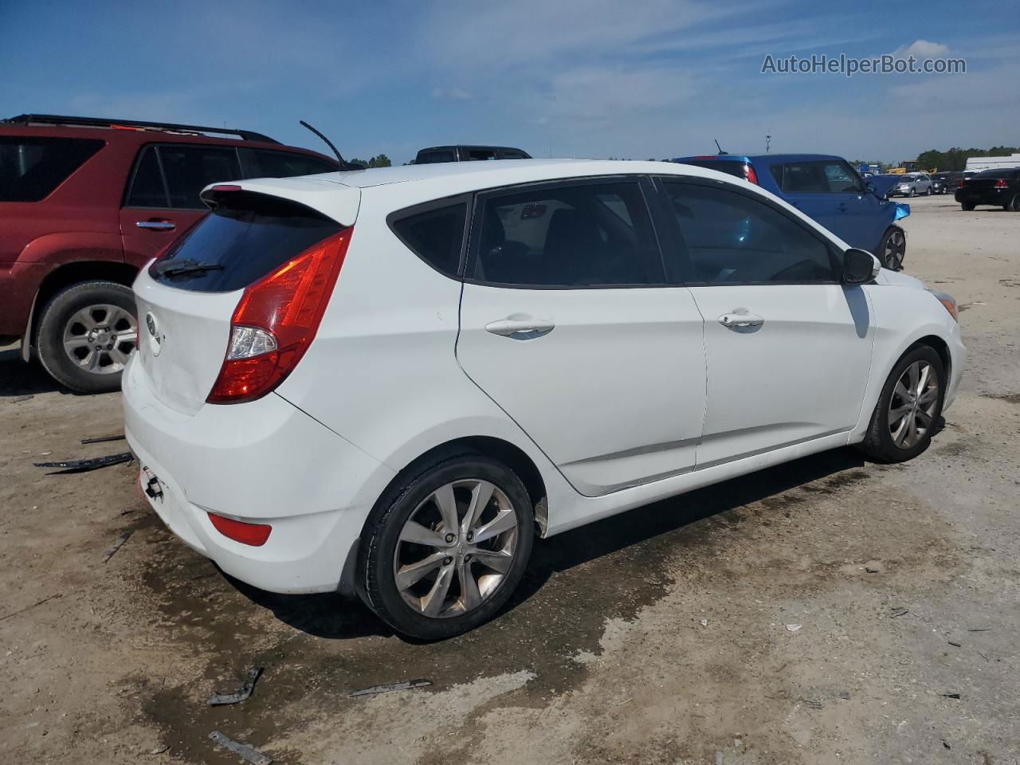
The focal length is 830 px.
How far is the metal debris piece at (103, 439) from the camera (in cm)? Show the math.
Opposite edges: (80, 442), (125, 436)
Physical span ≈ 28.5 cm
Span in the image = √((125 − 80)² + (442 − 436)²) = 45 px
Distance from the camera = focal length × physical span ÷ span in the image = 830 × 28.5 ÷ 45 = 525.7 cm
